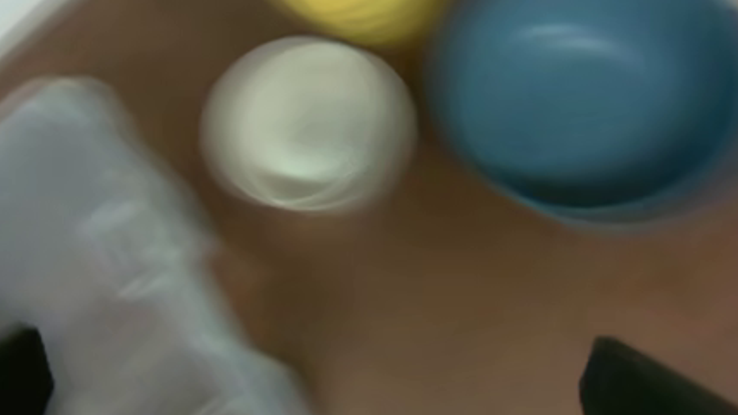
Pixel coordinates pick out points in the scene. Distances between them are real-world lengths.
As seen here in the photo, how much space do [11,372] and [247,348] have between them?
0.305m

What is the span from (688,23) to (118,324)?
1.432 ft

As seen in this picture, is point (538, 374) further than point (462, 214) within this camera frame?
No

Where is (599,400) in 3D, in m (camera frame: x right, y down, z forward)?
(0.036, 0.030, 0.094)

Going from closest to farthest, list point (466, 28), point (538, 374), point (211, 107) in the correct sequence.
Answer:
1. point (538, 374)
2. point (466, 28)
3. point (211, 107)

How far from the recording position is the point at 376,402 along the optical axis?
1.172 feet

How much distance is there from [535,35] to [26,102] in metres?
0.334

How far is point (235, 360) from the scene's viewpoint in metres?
0.378

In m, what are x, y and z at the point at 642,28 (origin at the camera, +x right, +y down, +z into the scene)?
(0.179, -0.119, 0.381)

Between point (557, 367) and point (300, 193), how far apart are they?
7.72 inches

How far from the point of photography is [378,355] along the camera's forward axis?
36.4 centimetres

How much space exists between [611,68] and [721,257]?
13.5 centimetres

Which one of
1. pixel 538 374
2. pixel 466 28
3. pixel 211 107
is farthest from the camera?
pixel 211 107

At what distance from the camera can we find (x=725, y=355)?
333mm

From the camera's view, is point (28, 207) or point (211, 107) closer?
point (28, 207)

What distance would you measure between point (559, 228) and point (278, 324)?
193 mm

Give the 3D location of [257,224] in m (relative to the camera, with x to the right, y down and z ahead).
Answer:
(-0.081, 0.012, 0.402)

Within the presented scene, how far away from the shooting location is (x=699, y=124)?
0.366 m

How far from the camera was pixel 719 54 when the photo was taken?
36.2 centimetres

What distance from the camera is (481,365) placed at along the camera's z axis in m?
0.353

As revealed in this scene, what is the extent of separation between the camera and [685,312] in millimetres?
342

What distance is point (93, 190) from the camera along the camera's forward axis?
38.9cm

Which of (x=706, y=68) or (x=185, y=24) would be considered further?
(x=185, y=24)
